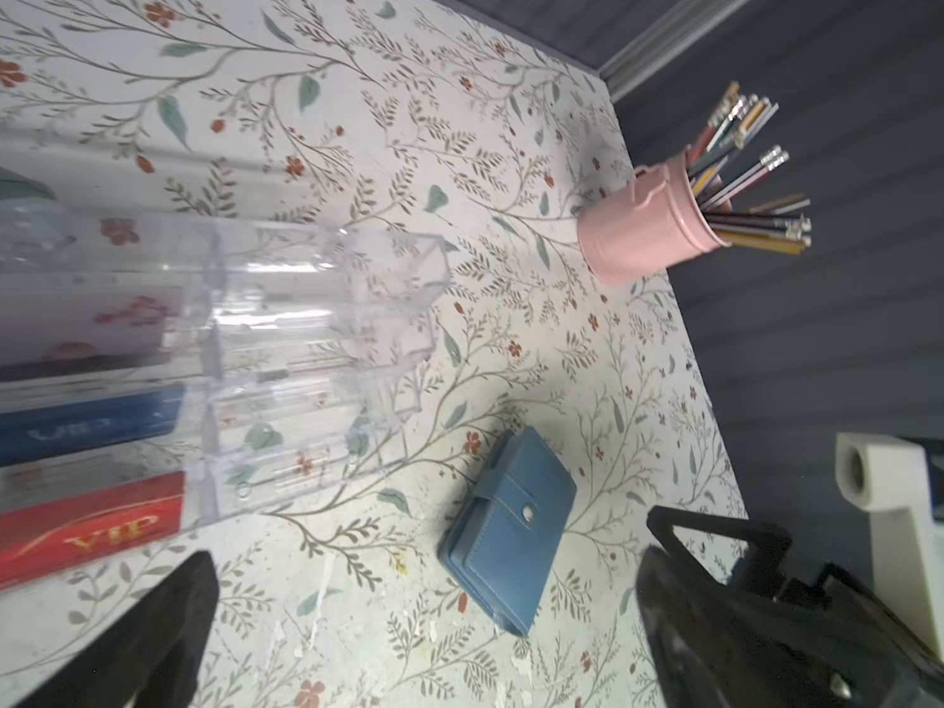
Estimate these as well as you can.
Viewing the camera frame through a mirror by mistake, on which side of the gripper would the red VIP card at (19,554) seem to be, left or right?
Answer:
right
If the red VIP card at (19,554) were knocked straight sideways toward the farther of the photo's left and right edges, which edge would it head for, left or right?
Answer:
right
